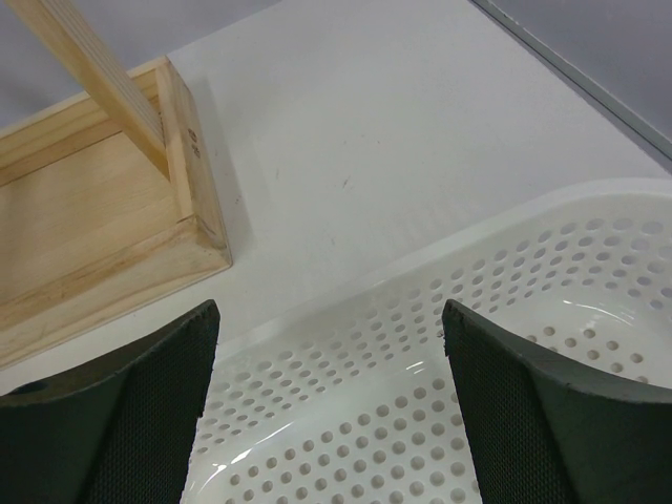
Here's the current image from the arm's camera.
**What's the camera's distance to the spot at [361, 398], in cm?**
24.2

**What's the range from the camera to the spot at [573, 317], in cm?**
23.7

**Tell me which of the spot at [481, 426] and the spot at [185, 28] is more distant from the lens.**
spot at [185, 28]

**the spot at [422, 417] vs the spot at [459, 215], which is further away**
spot at [459, 215]

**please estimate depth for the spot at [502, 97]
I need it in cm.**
34.1

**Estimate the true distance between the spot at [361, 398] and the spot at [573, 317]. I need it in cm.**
13.2

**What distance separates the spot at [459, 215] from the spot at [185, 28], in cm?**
44.1

